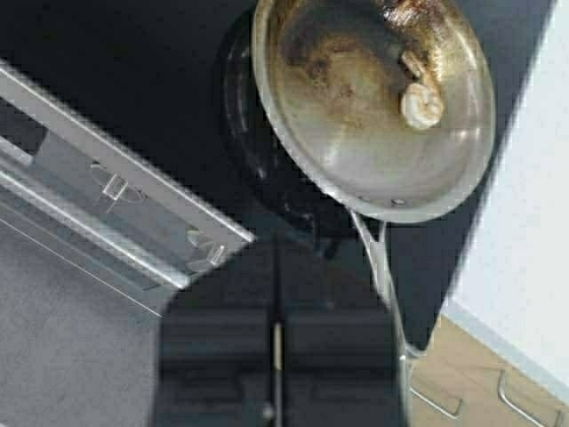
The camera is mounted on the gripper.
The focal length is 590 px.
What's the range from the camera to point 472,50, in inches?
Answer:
19.5 inches
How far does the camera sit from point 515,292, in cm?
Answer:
53.6 centimetres
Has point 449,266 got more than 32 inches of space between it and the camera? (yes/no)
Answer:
no
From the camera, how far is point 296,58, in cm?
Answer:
43.7 centimetres
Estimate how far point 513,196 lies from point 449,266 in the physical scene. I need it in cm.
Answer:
10.9 centimetres
